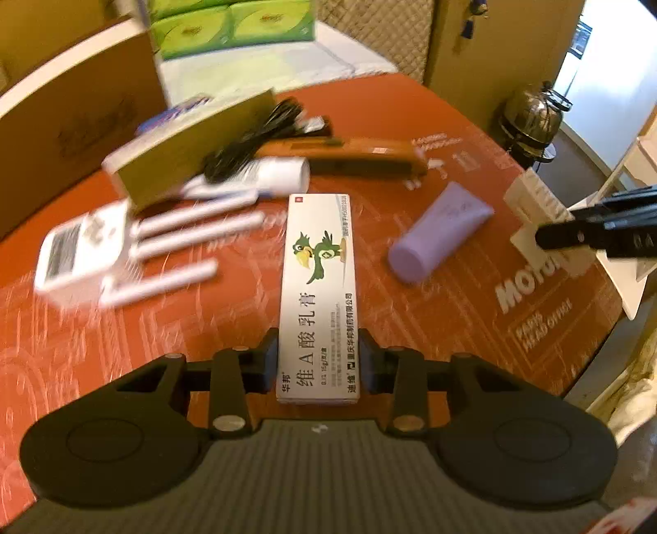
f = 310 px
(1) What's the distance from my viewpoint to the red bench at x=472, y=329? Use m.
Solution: 0.173 metres
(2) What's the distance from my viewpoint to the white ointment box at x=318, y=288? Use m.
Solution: 0.158 metres
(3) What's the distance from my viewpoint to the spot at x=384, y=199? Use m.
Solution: 0.228 metres
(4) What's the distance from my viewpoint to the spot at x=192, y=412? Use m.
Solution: 0.143 metres
